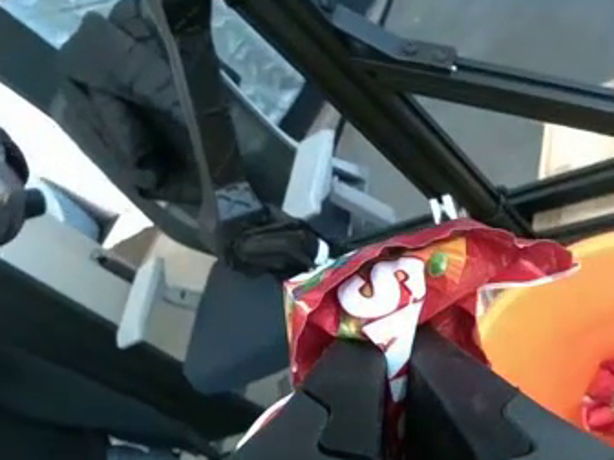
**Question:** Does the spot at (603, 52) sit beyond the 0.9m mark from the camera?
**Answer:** yes

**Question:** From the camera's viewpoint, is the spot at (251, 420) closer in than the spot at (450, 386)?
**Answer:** no

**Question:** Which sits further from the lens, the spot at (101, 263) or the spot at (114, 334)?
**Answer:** the spot at (101, 263)

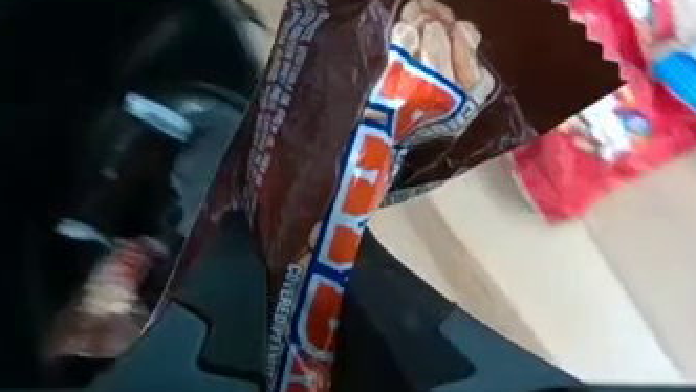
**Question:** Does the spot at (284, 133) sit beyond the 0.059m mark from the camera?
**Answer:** yes

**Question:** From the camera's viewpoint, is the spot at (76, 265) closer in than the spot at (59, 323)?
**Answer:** no

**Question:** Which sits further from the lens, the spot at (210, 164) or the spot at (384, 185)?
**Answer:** the spot at (210, 164)

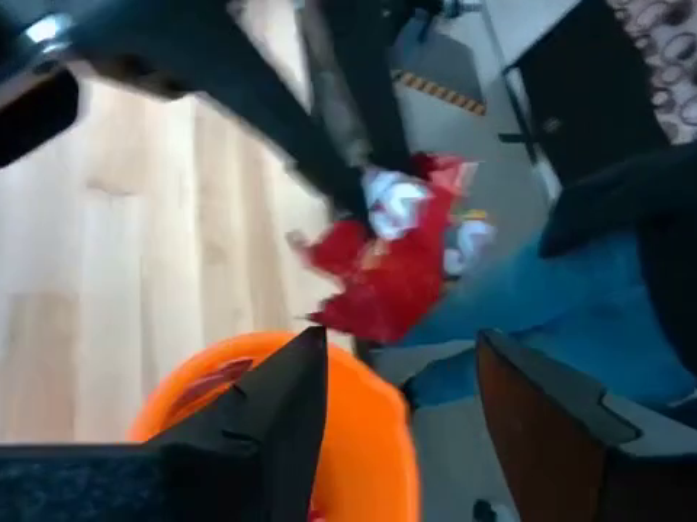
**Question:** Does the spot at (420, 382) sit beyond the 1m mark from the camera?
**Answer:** yes

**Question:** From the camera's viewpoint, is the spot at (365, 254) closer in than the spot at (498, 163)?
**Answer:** yes

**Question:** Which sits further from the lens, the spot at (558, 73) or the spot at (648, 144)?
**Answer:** the spot at (558, 73)

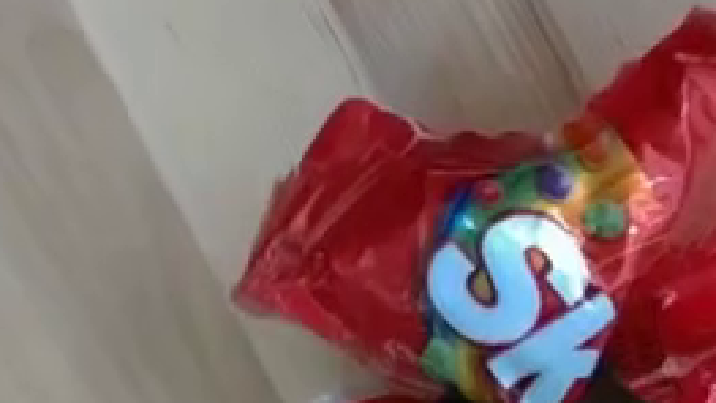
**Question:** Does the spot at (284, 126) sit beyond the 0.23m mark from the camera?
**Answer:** no

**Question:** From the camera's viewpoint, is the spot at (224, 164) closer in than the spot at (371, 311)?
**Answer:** no

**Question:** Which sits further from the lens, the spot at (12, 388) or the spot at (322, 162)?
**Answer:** the spot at (12, 388)

